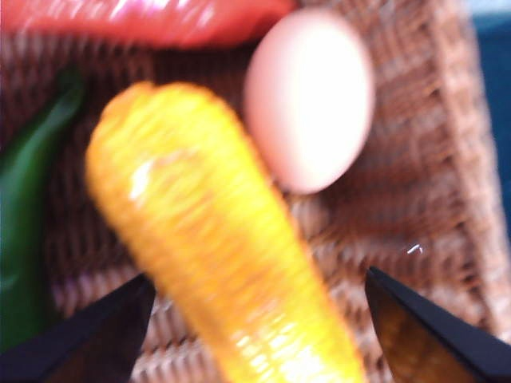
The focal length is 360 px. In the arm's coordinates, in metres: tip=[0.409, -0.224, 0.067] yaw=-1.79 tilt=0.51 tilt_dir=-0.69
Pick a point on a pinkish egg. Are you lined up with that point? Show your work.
Pinkish egg: at (310, 100)
Where the gripper would land: (264, 279)
Error right in the picture ~ 0.012 m
Error up in the picture ~ 0.059 m
Picture right, in the arm's axes = (cos(yaw), sin(yaw)) = (cos(-1.79), sin(-1.79)) = (-0.217, -0.976)
Picture up, in the arm's axes = (-sin(yaw), cos(yaw)) = (0.976, -0.217)
Move = error right * picture right + error up * picture up = 0.012 * (-0.217, -0.976) + 0.059 * (0.976, -0.217) = (0.055, -0.025) m
Goal = tip + move = (0.409, -0.224) + (0.055, -0.025) = (0.464, -0.249) m
Length of the move = sqrt(0.055**2 + (-0.025)**2) = 0.060 m
Lined up (within 0.02 m)? 0.060 >= 0.02, so no
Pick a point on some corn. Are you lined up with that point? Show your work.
Corn: at (215, 264)
Where the gripper would land: (264, 279)
Error right in the picture ~ -0.019 m
Error up in the picture ~ 0.007 m
Picture right, in the arm's axes = (cos(yaw), sin(yaw)) = (cos(-1.79), sin(-1.79)) = (-0.217, -0.976)
Picture up, in the arm's axes = (-sin(yaw), cos(yaw)) = (0.976, -0.217)
Move = error right * picture right + error up * picture up = -0.019 * (-0.217, -0.976) + 0.007 * (0.976, -0.217) = (0.011, 0.017) m
Goal = tip + move = (0.409, -0.224) + (0.011, 0.017) = (0.420, -0.207) m
Length of the move = sqrt(0.011**2 + 0.017**2) = 0.02025 m
Lined up (within 0.02 m)? 0.02025 >= 0.02, so no
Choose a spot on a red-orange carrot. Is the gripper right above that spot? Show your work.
Red-orange carrot: at (151, 20)
Where the gripper would land: (264, 279)
Error right in the picture ~ -0.038 m
Error up in the picture ~ 0.084 m
Picture right, in the arm's axes = (cos(yaw), sin(yaw)) = (cos(-1.79), sin(-1.79)) = (-0.217, -0.976)
Picture up, in the arm's axes = (-sin(yaw), cos(yaw)) = (0.976, -0.217)
Move = error right * picture right + error up * picture up = -0.038 * (-0.217, -0.976) + 0.084 * (0.976, -0.217) = (0.090, 0.019) m
Goal = tip + move = (0.409, -0.224) + (0.090, 0.019) = (0.499, -0.205) m
Length of the move = sqrt(0.090**2 + 0.019**2) = 0.092 m
Lined up (within 0.02 m)? 0.092 >= 0.02, so no
